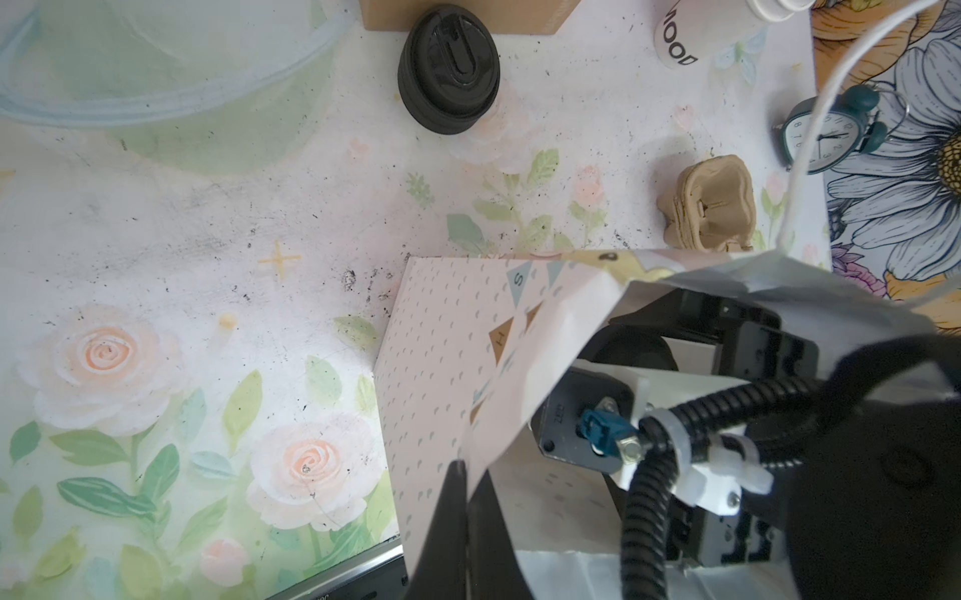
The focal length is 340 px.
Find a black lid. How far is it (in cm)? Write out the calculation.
Pixel: (448, 71)
Opposite edges: (403, 50), (497, 90)
Apparent size = sqrt((497 - 403)^2 + (90 - 50)^2) = 102 px
Actual size: about 8.6 cm
Distance from the camera = focal length * actual size / apparent size = 340 * 8.6 / 102 = 28.7 cm
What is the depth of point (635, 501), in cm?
9.3
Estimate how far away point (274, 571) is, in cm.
29.8
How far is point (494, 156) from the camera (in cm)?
35.2
